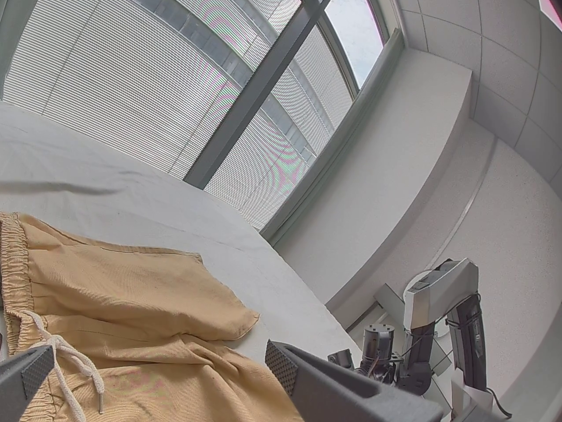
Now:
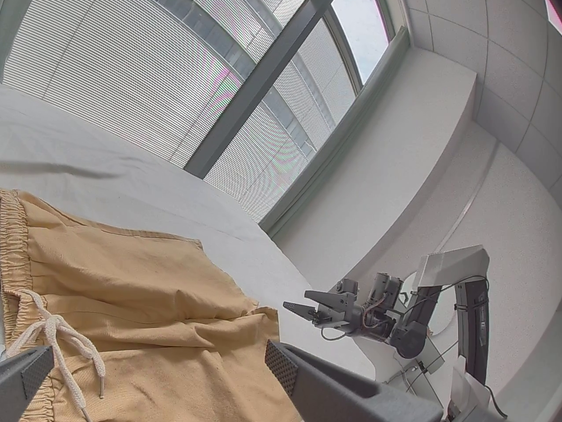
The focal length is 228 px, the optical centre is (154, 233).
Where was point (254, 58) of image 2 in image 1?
[251, 66]
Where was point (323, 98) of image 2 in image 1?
[321, 103]
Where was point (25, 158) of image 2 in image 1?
[26, 176]
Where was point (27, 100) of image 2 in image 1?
[27, 115]
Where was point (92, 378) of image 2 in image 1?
[91, 395]
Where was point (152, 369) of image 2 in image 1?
[150, 385]
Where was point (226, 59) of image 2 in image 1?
[223, 67]
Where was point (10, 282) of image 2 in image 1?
[12, 303]
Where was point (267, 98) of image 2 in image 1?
[265, 105]
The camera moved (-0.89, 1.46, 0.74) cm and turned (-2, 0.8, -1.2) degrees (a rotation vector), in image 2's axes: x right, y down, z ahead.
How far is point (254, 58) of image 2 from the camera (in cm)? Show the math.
Match in image 1: (251, 66)
Lens distortion: too large to triangulate
Estimated depth ≈ 116.8 cm
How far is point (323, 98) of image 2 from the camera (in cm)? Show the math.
Match in image 1: (321, 103)
Lens distortion: too large to triangulate
Estimated depth ≈ 138.2 cm
